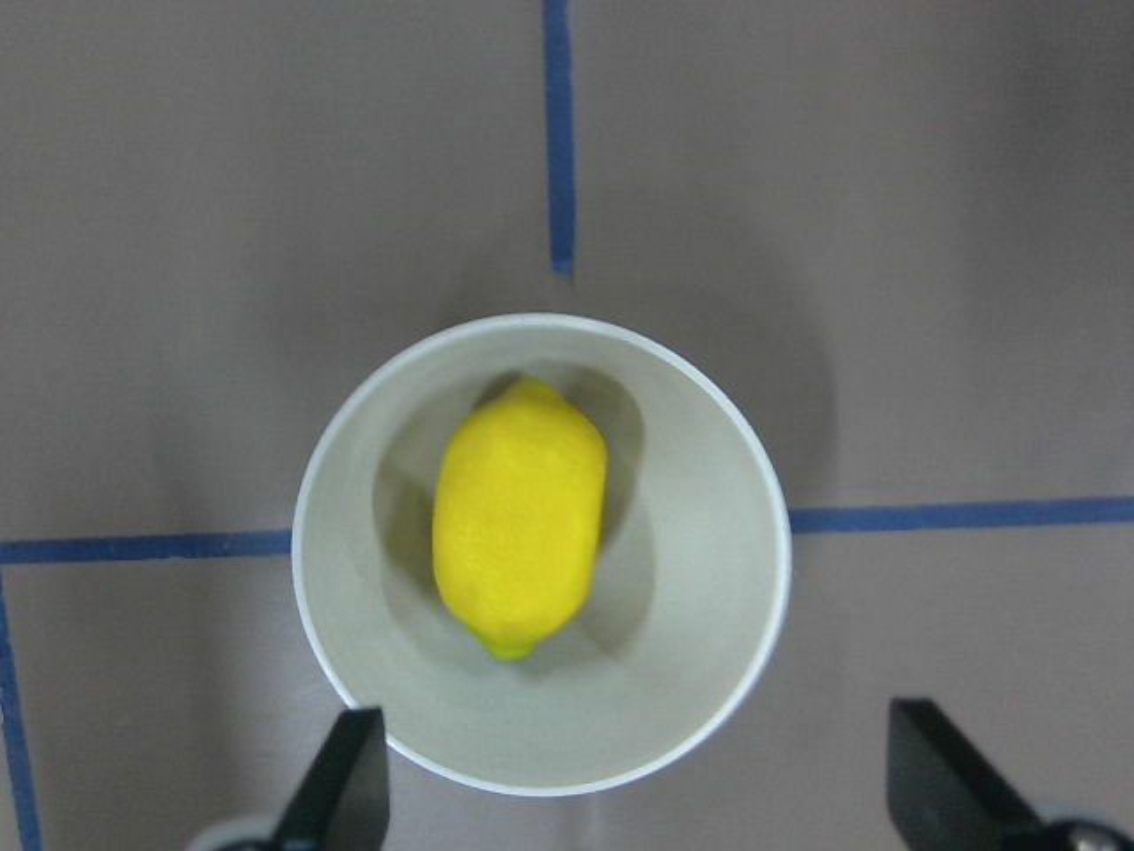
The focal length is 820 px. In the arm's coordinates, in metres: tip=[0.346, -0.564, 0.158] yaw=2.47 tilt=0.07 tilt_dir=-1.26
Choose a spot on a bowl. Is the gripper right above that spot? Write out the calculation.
Bowl: at (667, 646)
Going straight down, the gripper lands at: (625, 542)
Error right in the picture ~ 0.014 m
Error up in the picture ~ -0.034 m
Picture right, in the arm's axes = (cos(yaw), sin(yaw)) = (cos(2.47), sin(2.47)) = (-0.783, 0.622)
Picture up, in the arm's axes = (-sin(yaw), cos(yaw)) = (-0.622, -0.783)
Move = error right * picture right + error up * picture up = 0.014 * (-0.783, 0.622) + (-0.034) * (-0.622, -0.783) = (0.010, 0.035) m
New position = tip + move = (0.346, -0.564) + (0.010, 0.035) = (0.356, -0.529) m
Length of the move = sqrt(0.010**2 + 0.035**2) = 0.036 m
Lined up (within 0.02 m)? 0.036 >= 0.02, so no
